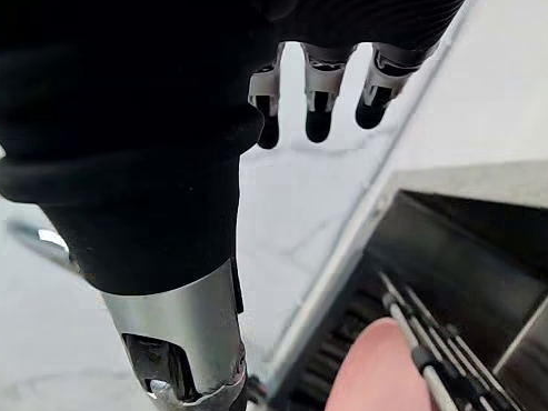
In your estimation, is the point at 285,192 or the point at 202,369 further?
the point at 285,192

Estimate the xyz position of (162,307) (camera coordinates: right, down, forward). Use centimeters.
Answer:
(-2.1, 2.0, 6.6)

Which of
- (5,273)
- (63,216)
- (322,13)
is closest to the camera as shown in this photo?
(63,216)

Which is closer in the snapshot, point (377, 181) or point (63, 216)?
point (63, 216)

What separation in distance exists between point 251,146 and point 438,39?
69 mm

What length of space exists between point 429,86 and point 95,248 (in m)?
0.56

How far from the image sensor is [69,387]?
0.53 m

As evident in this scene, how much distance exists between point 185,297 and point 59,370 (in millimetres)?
592

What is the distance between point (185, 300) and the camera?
66 millimetres

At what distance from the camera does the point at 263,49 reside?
0.185 feet

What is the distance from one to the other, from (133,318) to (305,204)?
481 millimetres

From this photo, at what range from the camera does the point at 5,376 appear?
20.07 inches

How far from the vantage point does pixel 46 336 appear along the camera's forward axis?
0.50 meters

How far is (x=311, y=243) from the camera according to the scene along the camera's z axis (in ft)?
1.79

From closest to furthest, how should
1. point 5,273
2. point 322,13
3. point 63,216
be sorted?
point 63,216 → point 322,13 → point 5,273

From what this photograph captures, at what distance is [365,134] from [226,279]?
0.50 meters

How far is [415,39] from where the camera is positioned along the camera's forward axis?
0.293ft

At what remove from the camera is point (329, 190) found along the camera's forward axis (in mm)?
537

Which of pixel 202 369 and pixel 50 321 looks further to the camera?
pixel 50 321

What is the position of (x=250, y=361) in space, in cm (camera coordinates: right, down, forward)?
(-3.9, 26.6, 57.0)

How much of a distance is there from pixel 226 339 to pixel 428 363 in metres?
0.15

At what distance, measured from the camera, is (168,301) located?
0.07 m

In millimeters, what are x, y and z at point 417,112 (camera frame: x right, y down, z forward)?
(221, -143, 522)
